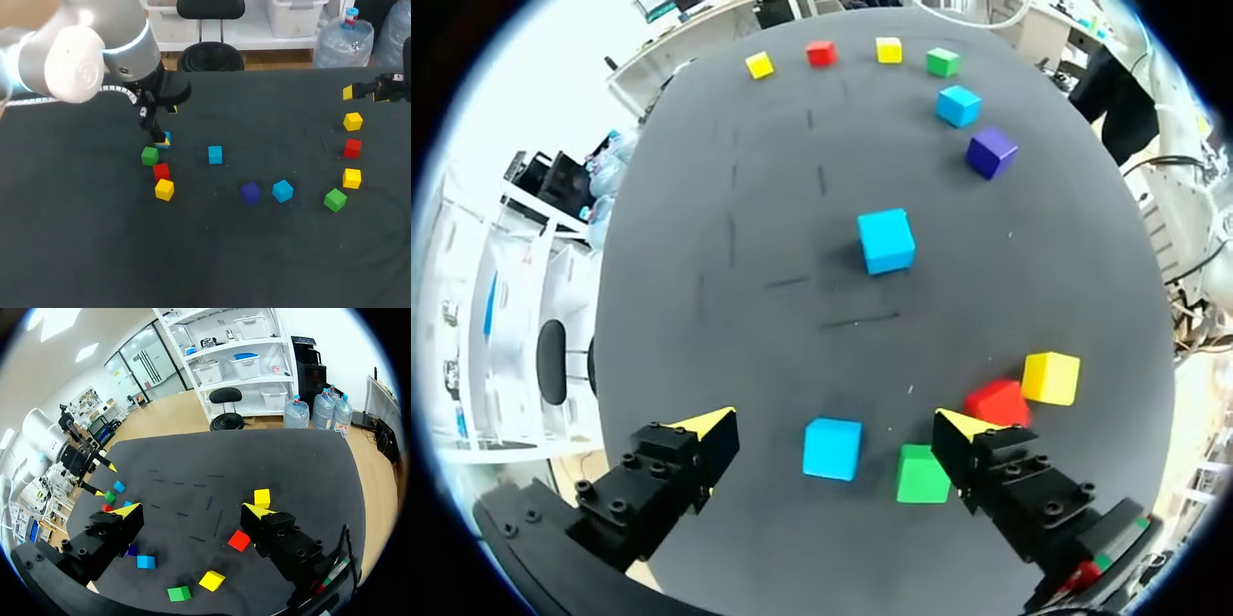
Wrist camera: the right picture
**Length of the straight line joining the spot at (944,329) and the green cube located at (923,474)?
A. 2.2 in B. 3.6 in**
B. 3.6 in

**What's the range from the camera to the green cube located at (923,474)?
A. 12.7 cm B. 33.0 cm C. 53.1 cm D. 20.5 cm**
A. 12.7 cm

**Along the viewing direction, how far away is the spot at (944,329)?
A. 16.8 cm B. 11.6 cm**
A. 16.8 cm

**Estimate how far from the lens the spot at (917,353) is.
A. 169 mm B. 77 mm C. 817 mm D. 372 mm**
A. 169 mm

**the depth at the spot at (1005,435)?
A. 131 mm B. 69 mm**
B. 69 mm

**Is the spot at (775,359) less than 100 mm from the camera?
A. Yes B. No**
B. No

